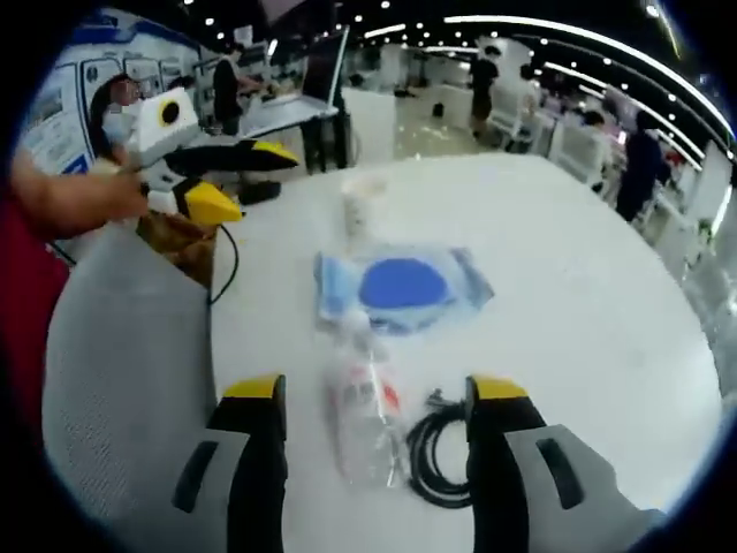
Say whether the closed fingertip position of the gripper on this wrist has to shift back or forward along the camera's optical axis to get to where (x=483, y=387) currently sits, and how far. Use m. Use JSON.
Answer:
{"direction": "back", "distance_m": 0.041}

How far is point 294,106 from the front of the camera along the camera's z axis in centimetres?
62.3

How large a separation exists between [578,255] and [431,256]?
34.3cm

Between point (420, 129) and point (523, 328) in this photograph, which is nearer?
point (523, 328)

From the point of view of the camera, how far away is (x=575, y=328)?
26.6 cm

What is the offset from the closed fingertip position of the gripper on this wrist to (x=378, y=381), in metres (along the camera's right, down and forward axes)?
(-0.008, 0.035, 0.060)

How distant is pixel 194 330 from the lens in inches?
9.83

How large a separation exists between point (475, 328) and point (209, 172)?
13.84 inches

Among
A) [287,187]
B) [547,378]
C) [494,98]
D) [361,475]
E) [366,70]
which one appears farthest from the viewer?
[366,70]

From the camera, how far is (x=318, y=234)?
396mm

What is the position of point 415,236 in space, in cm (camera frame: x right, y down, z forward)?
(6.8, -5.7, 39.4)

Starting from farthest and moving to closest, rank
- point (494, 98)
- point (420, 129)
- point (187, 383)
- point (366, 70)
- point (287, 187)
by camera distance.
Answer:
1. point (366, 70)
2. point (420, 129)
3. point (494, 98)
4. point (287, 187)
5. point (187, 383)

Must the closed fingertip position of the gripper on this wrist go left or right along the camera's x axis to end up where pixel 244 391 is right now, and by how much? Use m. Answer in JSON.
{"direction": "left", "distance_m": 0.065}

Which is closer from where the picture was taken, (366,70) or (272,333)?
(272,333)

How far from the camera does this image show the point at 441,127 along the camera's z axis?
144.68 inches

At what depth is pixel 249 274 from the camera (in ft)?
1.10

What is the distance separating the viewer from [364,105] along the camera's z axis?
64.42 inches

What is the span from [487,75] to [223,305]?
11.855 feet

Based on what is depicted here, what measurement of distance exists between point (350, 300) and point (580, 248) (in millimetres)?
496

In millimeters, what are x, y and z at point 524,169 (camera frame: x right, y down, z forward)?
(503, -339, 652)

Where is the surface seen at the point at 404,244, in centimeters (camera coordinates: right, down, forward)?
(4.8, -4.2, 37.6)

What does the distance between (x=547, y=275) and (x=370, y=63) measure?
594.3cm

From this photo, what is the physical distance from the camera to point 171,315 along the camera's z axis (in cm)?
21.5

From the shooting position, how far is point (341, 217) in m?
0.43

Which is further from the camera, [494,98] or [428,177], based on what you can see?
[494,98]

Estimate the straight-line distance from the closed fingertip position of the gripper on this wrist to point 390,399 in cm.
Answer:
7.2

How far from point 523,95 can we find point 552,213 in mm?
2515
